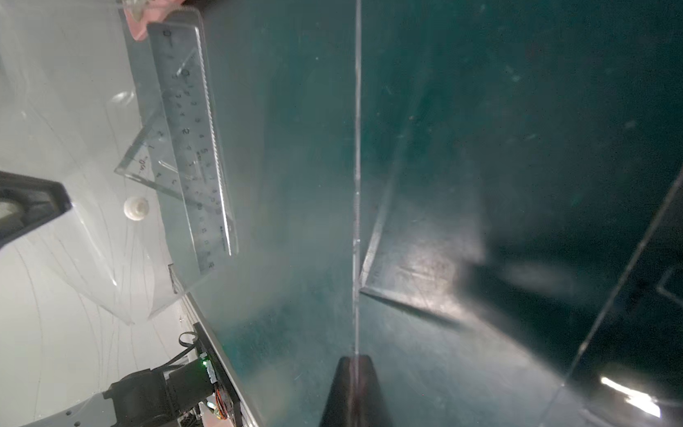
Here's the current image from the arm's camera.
Give me the range from the camera to the spot at <427, 345>. I need it in meters. Number only. 0.117
What's the depth to the spot at <440, 13>? I need it in meters. Number only. 0.089
So which is further, the spot at <600, 183> or the spot at <206, 345>? spot at <206, 345>
Depth estimate for the spot at <571, 105>, please. I need it in meters. Number only. 0.069
How much distance separates the camera from the spot at <603, 273>? I need it in meters. Number only. 0.069
distance from camera to the spot at <619, 54>? I need it in meters. Number only. 0.061
The spot at <600, 183> to the spot at <603, 273>, how far? I need it in meters. Number only. 0.022
Next, the distance between the spot at <427, 345> and the spot at <440, 13>. I need it in meters. Number only. 0.116
